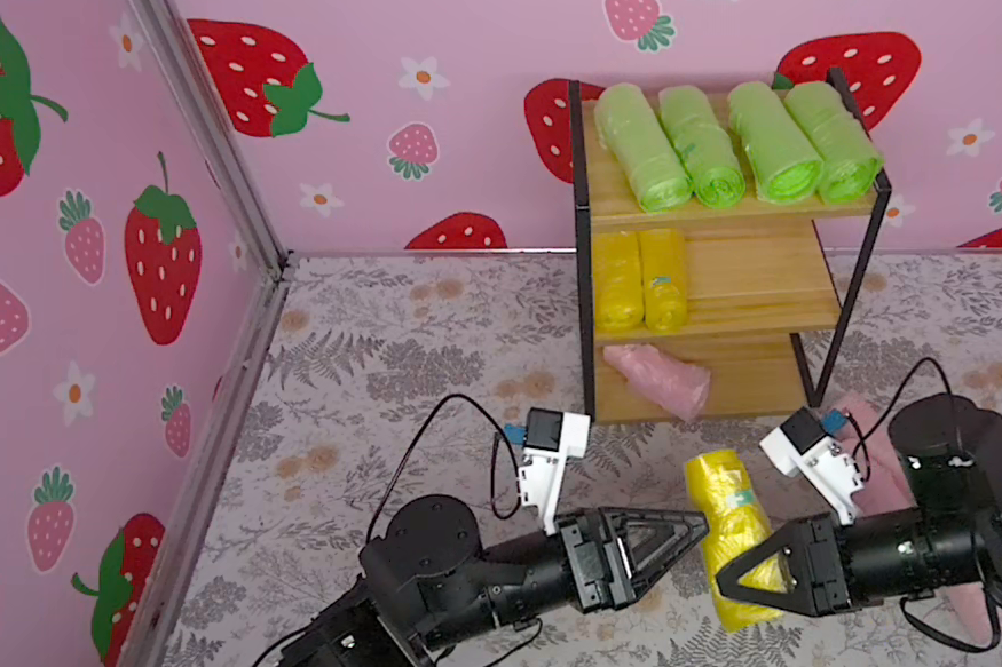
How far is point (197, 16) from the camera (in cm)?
98.1
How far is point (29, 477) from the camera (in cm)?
78.0
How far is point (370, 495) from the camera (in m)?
0.991
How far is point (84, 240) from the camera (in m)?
0.850
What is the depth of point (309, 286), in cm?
120.4
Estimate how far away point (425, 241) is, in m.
1.256
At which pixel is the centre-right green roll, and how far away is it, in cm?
(845, 160), 77.2 cm
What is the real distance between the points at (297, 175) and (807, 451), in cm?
84.1
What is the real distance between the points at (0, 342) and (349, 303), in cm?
47.6
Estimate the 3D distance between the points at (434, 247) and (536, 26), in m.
0.393
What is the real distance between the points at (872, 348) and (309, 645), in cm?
81.6
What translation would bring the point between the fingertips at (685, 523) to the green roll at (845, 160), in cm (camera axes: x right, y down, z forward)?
15.8, -30.4, 13.9
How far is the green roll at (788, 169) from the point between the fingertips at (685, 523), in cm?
35.0
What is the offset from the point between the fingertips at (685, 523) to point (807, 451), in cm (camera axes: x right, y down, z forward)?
8.9, -5.7, -1.7
